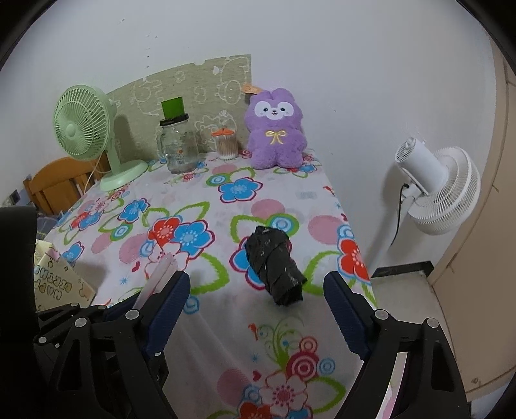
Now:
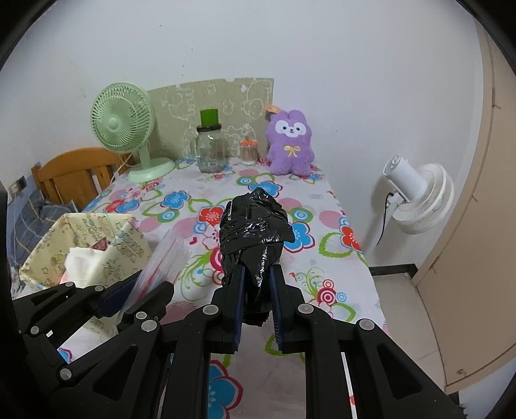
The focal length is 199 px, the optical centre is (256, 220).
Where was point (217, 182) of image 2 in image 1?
[184, 184]
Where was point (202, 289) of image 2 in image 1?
hidden
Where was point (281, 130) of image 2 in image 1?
[261, 112]
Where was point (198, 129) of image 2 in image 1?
[161, 123]
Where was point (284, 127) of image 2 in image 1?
[265, 109]
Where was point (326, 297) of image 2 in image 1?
[302, 368]
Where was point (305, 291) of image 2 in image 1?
[268, 358]
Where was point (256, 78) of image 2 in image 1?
[230, 57]
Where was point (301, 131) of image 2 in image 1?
[287, 111]
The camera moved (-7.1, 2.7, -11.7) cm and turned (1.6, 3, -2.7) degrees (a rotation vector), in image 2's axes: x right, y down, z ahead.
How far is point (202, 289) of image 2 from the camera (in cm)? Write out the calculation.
Same point in image 1: hidden, so can't triangulate
Depth by eye ≈ 26.3 cm
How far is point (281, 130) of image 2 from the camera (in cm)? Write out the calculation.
Same point in image 1: (261, 112)
Lens distortion: too large to triangulate
Depth by eye ≈ 53.3 cm
